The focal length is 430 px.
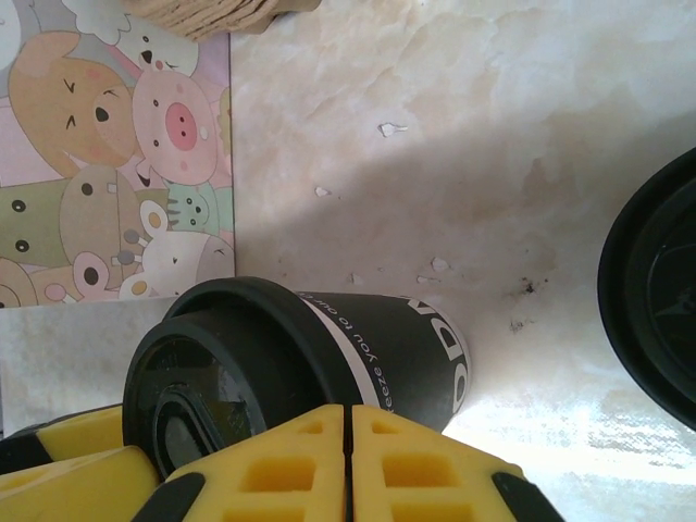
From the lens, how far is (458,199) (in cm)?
19.3

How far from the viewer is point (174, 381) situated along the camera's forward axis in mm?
119

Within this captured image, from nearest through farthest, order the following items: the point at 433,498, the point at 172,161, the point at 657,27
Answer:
the point at 433,498 < the point at 657,27 < the point at 172,161

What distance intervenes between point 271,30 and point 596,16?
0.596 feet

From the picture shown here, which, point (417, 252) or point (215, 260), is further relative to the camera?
point (215, 260)

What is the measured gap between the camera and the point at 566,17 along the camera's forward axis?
0.17m

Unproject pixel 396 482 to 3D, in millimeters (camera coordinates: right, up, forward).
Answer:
(8, -37, 72)

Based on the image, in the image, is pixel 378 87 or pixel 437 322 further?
pixel 378 87

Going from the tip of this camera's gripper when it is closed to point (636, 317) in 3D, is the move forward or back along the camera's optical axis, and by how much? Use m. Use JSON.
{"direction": "forward", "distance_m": 0.024}

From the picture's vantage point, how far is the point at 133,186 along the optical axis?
23.4cm

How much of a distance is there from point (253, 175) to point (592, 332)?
0.21 m

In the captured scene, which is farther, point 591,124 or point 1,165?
point 1,165

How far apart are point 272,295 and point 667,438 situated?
147 mm

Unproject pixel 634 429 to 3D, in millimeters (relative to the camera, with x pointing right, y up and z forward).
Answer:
(105, -60, 155)

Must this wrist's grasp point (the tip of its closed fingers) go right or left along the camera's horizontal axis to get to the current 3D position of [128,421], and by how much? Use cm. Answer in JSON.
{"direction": "left", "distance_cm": 6.8}

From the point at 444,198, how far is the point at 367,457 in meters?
0.15

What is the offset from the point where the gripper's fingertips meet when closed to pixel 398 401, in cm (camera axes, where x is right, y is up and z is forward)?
(1.3, -0.1, 2.2)

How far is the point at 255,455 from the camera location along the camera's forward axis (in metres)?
0.07

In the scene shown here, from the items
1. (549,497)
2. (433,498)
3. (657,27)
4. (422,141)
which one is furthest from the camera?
(422,141)

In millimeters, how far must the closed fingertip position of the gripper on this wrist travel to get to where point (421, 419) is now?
40

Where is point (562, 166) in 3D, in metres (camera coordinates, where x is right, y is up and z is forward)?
(0.084, 0.039, 0.167)

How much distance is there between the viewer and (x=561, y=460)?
6.67 inches

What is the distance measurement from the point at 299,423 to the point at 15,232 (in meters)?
0.18

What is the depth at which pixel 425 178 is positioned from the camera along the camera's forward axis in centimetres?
20.2

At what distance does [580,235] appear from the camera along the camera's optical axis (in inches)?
6.46

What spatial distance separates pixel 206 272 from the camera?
267 millimetres

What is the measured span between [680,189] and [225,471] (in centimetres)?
12.6
